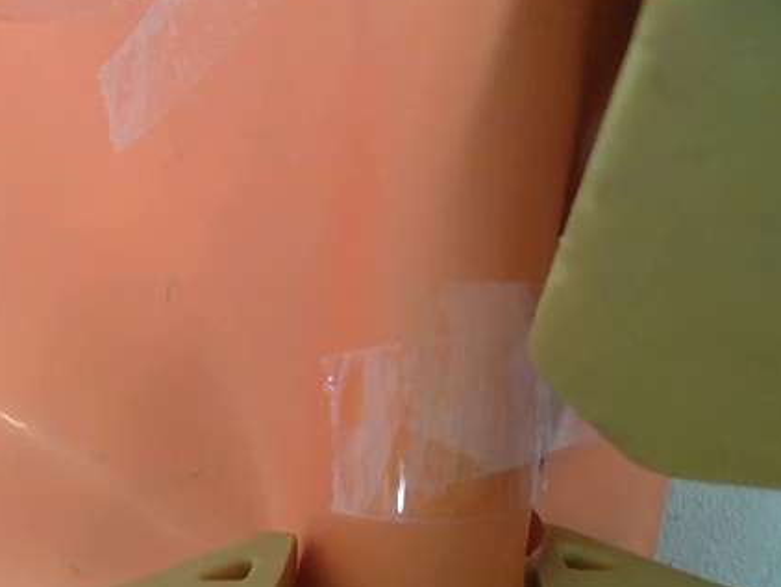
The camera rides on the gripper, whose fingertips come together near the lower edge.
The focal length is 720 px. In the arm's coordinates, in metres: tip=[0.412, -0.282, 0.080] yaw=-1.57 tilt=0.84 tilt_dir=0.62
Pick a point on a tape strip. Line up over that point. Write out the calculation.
Tape strip: pixel (433, 423)
Going straight down, the gripper lands at: (404, 560)
Offset right in the picture ≈ 0.017 m
Offset up in the picture ≈ 0.016 m
Picture right, in the arm's axes = (cos(yaw), sin(yaw)) = (cos(-1.57), sin(-1.57)) = (0.001, -1.000)
Picture up, in the arm's axes = (-sin(yaw), cos(yaw)) = (1.000, 0.001)
Move = offset right × picture right + offset up × picture up = 0.017 × (0.001, -1.000) + 0.016 × (1.000, 0.001) = (0.016, -0.017) m
Goal = tip + move = (0.412, -0.282) + (0.016, -0.017) = (0.428, -0.299) m
Length of the move = √(0.016² + (-0.017)²) = 0.023 m
Lined up to begin with (within 0.02 m)? 0.023 ≥ 0.02, so no
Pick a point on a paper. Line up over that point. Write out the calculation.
Paper: pixel (147, 321)
Going straight down, the gripper lands at: (404, 560)
Offset right in the picture ≈ -0.041 m
Offset up in the picture ≈ 0.033 m
Picture right, in the arm's axes = (cos(yaw), sin(yaw)) = (cos(-1.57), sin(-1.57)) = (0.001, -1.000)
Picture up, in the arm's axes = (-sin(yaw), cos(yaw)) = (1.000, 0.001)
Move = offset right × picture right + offset up × picture up = -0.041 × (0.001, -1.000) + 0.033 × (1.000, 0.001) = (0.033, 0.041) m
Goal = tip + move = (0.412, -0.282) + (0.033, 0.041) = (0.445, -0.241) m
Length of the move = √(0.033² + 0.041²) = 0.053 m
Lined up to begin with (within 0.02 m)? 0.053 ≥ 0.02, so no
